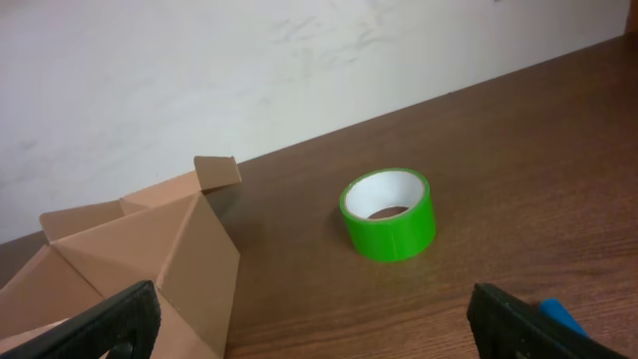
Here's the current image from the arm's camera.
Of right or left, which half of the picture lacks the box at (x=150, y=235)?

right

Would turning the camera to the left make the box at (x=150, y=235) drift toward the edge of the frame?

no

